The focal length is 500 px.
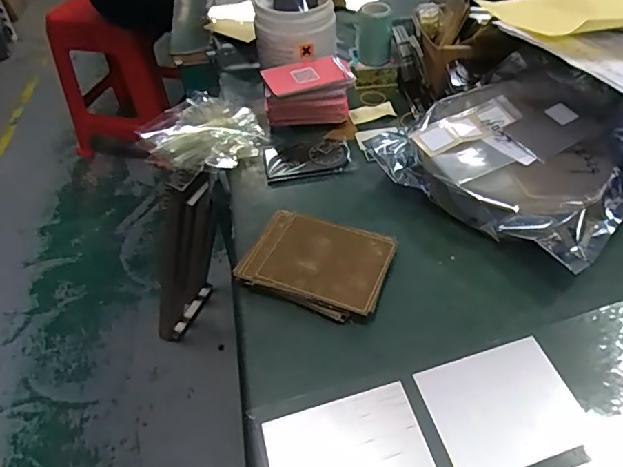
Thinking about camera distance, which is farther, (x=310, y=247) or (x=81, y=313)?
(x=81, y=313)

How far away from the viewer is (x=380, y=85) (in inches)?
23.97

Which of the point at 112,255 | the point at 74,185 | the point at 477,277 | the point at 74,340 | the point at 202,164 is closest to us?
the point at 477,277

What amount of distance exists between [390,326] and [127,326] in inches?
41.91

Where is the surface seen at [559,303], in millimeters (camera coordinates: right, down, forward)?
(198, 55, 381)

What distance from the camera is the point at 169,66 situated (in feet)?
5.542

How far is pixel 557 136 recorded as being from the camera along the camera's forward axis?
460 millimetres

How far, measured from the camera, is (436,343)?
36.8 cm

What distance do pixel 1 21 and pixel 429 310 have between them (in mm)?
2699

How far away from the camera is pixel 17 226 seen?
1578mm

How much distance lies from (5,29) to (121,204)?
1406mm

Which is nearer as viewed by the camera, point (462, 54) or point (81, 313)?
point (462, 54)

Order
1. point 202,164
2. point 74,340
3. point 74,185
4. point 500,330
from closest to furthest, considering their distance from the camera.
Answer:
point 500,330 < point 202,164 < point 74,340 < point 74,185

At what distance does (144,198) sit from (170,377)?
0.664 m

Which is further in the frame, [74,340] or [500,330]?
[74,340]

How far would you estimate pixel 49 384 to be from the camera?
1.199 m

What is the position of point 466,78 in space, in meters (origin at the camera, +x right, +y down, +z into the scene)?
(0.173, -0.172, 0.534)

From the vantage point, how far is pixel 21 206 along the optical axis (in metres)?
1.632

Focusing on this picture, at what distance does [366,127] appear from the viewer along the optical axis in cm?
55.5

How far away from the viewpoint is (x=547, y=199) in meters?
0.407

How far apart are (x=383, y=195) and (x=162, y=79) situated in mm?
1524

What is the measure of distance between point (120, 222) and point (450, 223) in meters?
1.298

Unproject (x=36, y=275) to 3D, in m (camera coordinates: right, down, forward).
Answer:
(-0.754, 0.113, 1.442)
